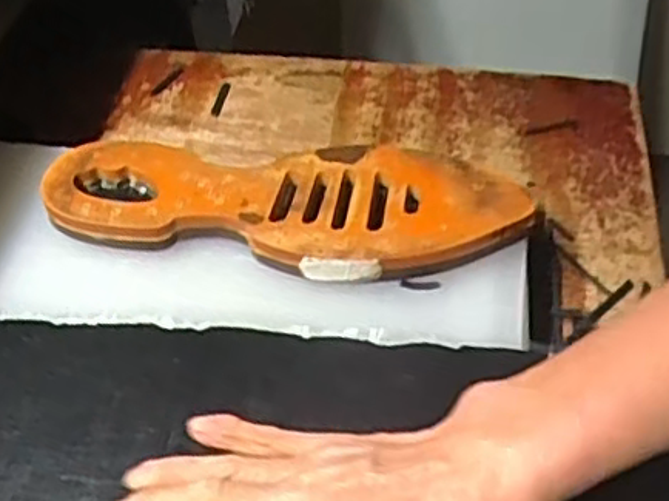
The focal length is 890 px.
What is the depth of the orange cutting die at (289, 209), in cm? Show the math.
Edge pixels: (42, 200), (537, 212)
Real span ≈ 30.4 cm
Span in the image = √((537 - 42)² + (212 - 200)²) = 495 px
Depth = focal length × real span / span in the image = 890 × 30.4 / 495 = 54.7 cm
